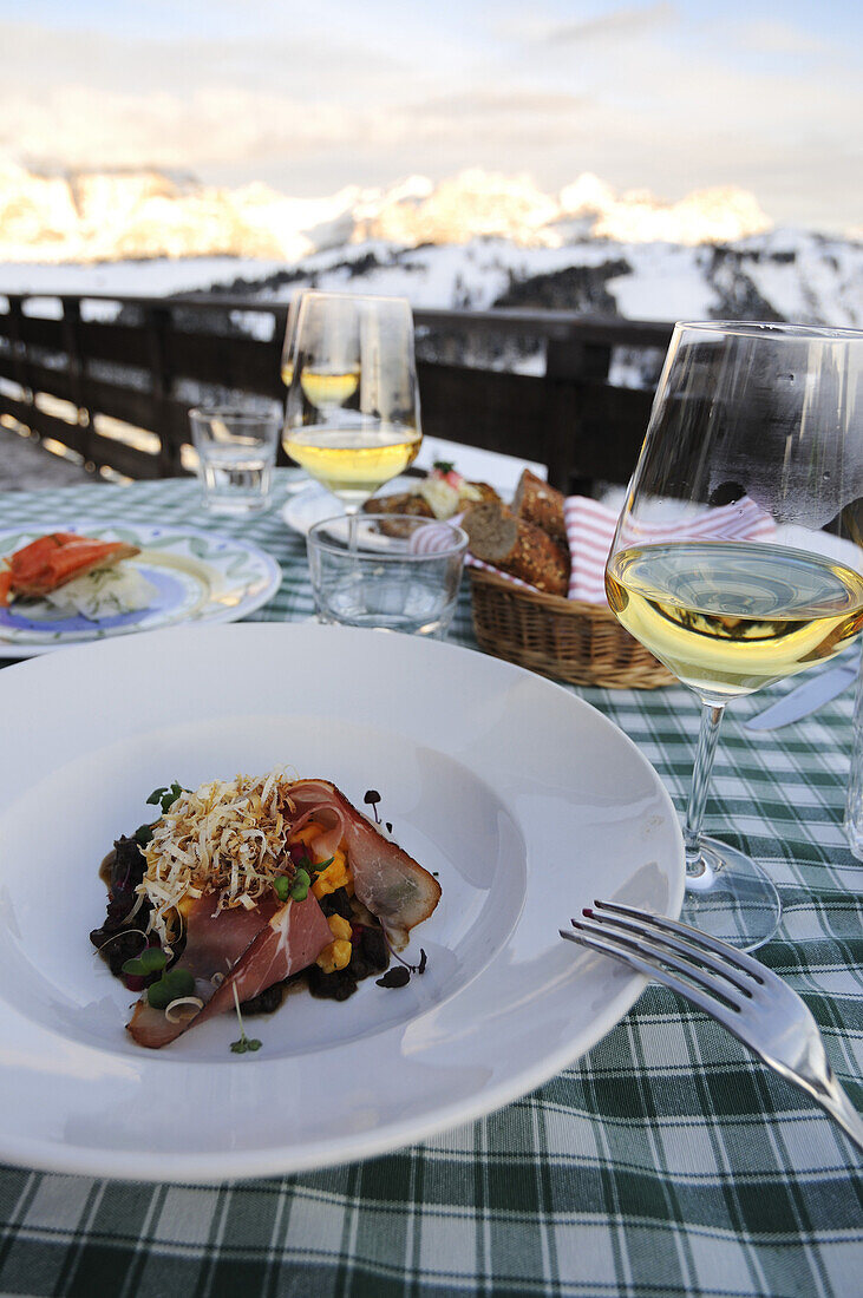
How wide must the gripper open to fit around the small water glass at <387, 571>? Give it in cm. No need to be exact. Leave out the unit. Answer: 9
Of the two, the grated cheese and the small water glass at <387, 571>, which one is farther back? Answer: small water glass
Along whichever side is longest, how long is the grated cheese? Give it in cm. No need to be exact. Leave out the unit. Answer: 7
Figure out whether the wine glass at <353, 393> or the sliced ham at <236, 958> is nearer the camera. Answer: sliced ham
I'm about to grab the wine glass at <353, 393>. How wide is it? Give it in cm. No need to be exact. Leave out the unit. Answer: 9
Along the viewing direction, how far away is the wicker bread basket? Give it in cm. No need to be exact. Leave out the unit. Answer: 54
